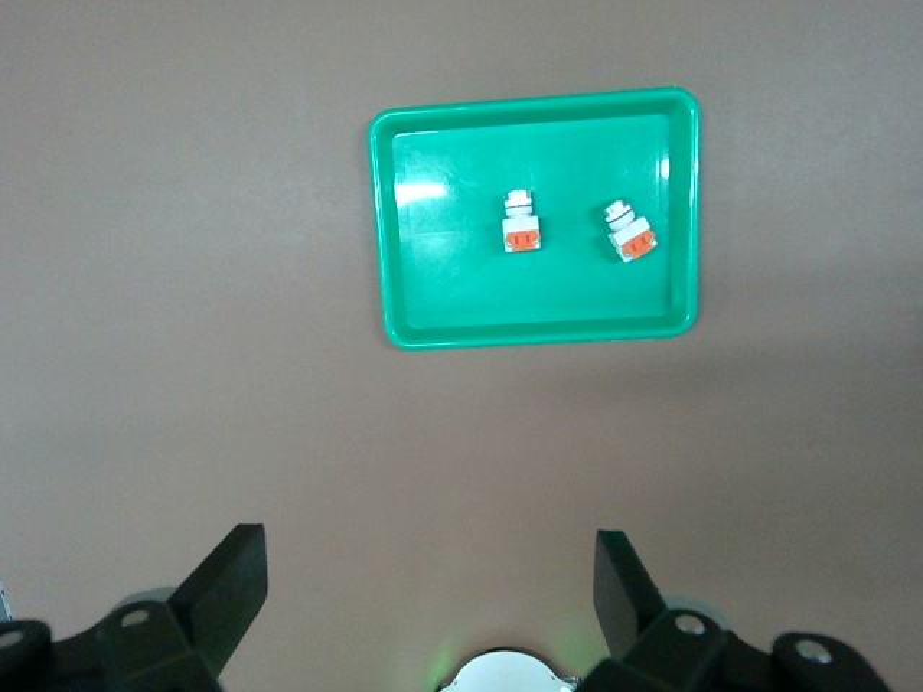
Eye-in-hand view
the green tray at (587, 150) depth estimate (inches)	23.3
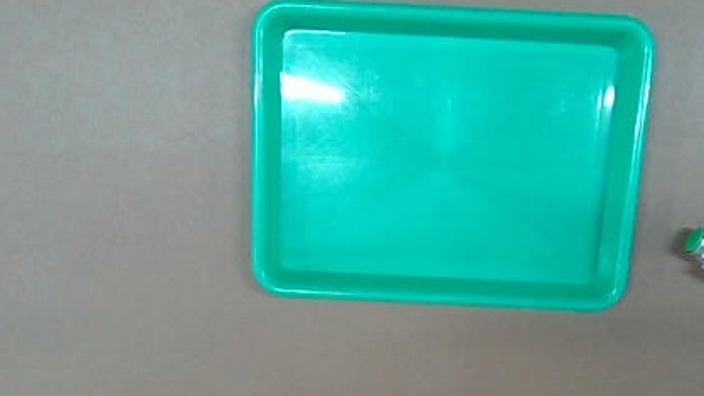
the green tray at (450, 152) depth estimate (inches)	23.1
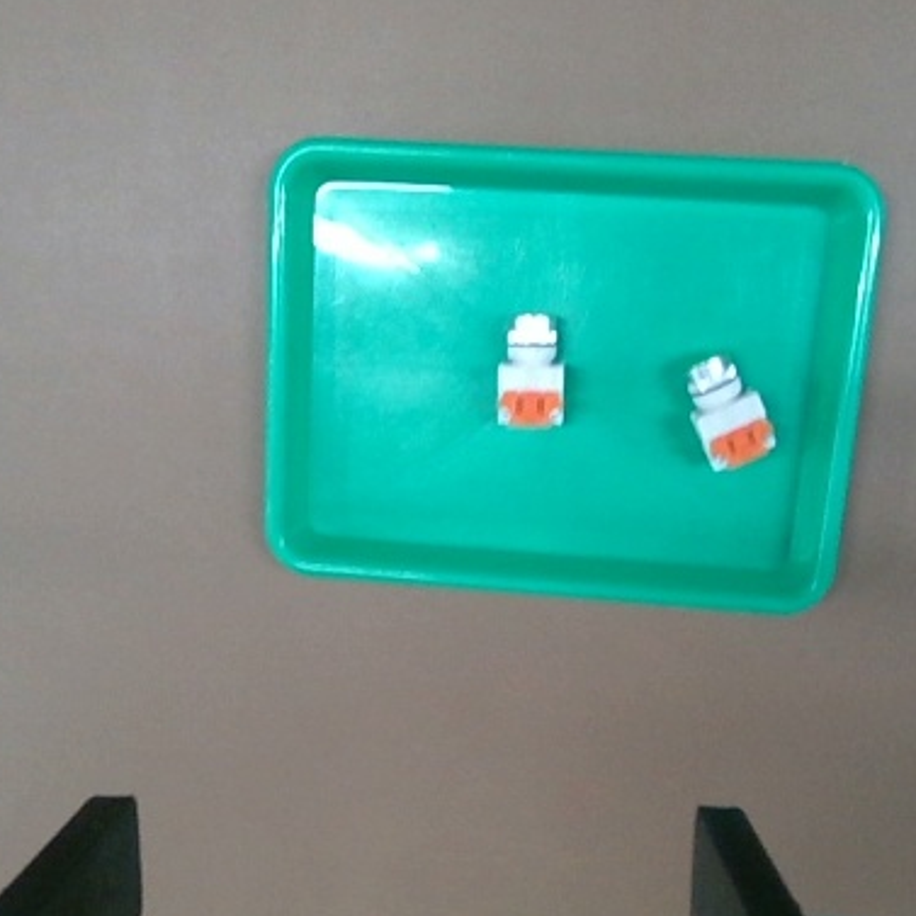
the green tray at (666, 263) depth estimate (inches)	21.3
